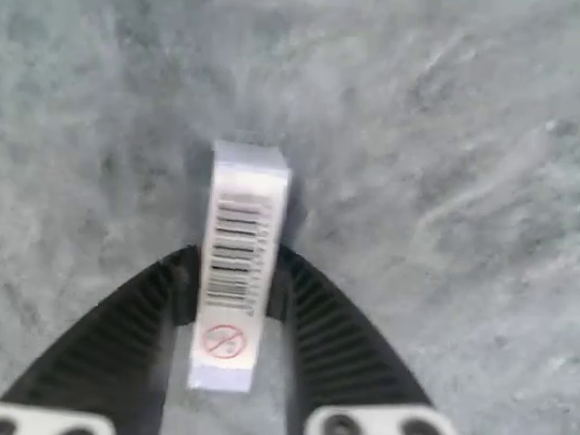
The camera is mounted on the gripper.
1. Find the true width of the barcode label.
0.4 in.
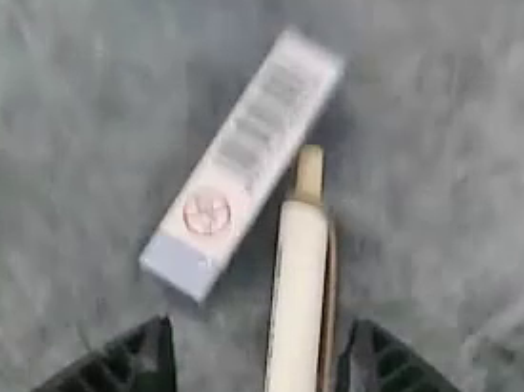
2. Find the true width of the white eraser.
0.7 in.
